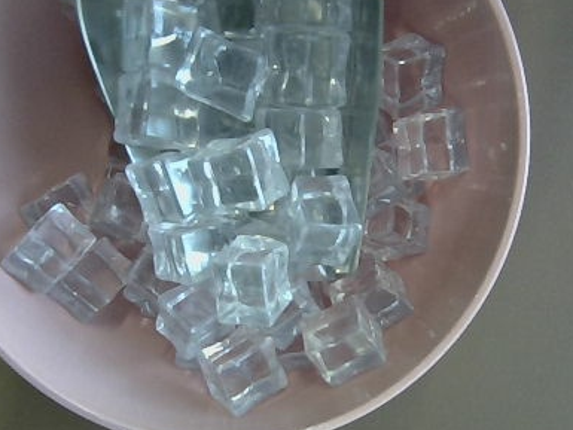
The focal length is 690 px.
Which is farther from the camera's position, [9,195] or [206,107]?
[9,195]

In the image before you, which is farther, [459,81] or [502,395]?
[502,395]

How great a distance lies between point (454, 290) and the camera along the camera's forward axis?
23.4cm

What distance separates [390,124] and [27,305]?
152mm

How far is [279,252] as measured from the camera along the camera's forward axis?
9.06 inches

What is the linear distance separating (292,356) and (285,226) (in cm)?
5.3

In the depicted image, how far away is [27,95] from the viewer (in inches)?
10.74

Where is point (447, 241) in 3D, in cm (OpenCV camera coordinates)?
(6.1, 1.0, 25.8)

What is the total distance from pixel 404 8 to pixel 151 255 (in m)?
0.133

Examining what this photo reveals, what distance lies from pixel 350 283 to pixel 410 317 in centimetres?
2.6

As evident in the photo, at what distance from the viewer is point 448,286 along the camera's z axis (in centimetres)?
24.1

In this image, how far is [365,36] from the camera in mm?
220

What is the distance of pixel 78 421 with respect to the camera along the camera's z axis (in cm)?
33.1

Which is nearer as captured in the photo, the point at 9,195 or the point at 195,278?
the point at 195,278

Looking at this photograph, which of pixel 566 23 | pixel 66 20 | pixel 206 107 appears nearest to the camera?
pixel 206 107

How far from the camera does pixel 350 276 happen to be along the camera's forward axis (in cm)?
26.0

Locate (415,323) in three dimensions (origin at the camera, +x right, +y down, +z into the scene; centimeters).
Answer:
(4.6, 3.9, 24.4)

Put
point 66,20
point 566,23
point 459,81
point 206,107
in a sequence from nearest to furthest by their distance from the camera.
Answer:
point 206,107 → point 459,81 → point 66,20 → point 566,23

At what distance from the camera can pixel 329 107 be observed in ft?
0.748

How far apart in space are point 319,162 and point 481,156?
2.34 inches

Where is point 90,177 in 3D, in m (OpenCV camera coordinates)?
(-0.085, -0.016, 0.302)

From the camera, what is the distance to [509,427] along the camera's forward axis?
31.4cm
